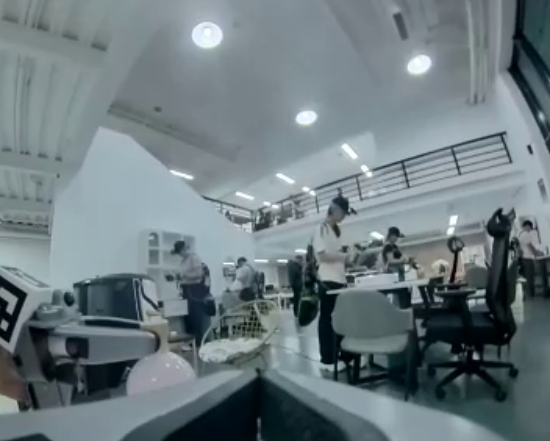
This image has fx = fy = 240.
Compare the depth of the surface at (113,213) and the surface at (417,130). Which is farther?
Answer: the surface at (417,130)
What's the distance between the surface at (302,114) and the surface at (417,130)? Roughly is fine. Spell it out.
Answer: two hundred ninety-two centimetres
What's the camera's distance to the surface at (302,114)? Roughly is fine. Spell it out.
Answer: five hundred forty centimetres
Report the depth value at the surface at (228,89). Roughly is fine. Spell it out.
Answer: five hundred thirty-one centimetres
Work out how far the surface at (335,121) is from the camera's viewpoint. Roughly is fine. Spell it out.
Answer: six hundred fifty centimetres
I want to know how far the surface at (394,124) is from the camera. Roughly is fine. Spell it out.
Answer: five hundred seventy-eight centimetres
